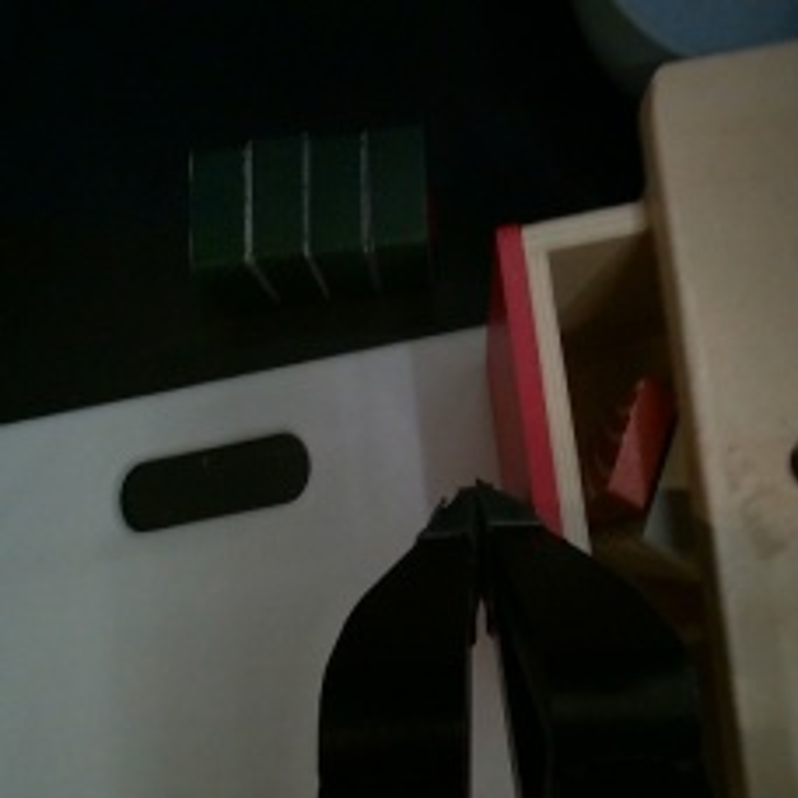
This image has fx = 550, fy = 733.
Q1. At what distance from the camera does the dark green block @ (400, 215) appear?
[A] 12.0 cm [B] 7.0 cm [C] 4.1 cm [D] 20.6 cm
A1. D

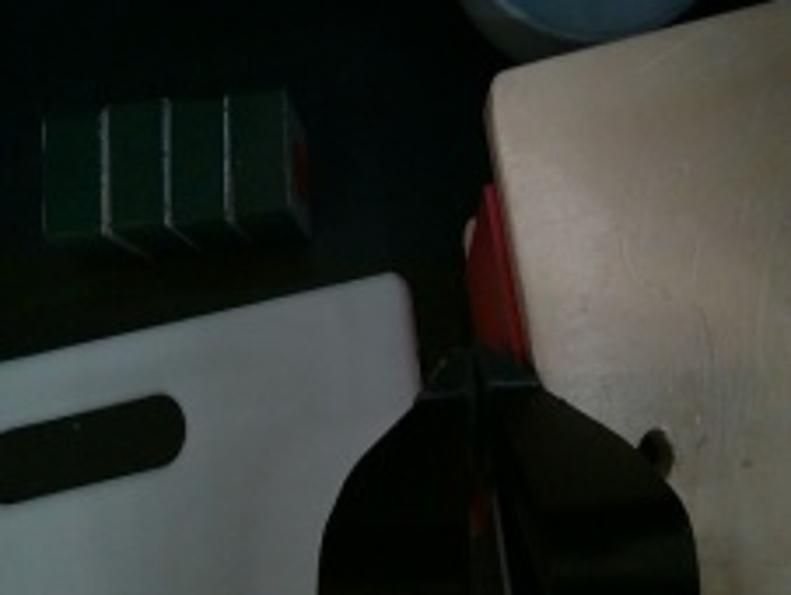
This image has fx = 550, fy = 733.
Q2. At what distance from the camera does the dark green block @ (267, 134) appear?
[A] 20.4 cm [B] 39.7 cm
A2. A

